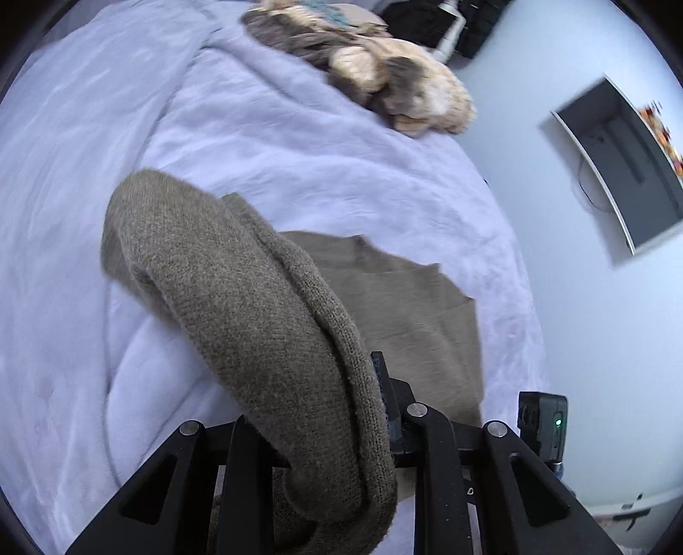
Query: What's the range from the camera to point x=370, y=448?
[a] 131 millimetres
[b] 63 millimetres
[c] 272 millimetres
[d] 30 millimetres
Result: [b]
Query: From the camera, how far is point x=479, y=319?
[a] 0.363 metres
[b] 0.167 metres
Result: [a]
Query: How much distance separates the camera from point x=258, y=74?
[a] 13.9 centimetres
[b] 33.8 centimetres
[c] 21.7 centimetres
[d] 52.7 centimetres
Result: [b]
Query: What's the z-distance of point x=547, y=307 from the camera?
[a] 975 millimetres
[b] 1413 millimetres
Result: [a]
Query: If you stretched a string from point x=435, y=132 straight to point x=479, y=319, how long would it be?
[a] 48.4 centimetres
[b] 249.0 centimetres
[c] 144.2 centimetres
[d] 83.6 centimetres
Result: [a]
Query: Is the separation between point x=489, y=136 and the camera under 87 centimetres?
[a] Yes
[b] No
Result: [b]
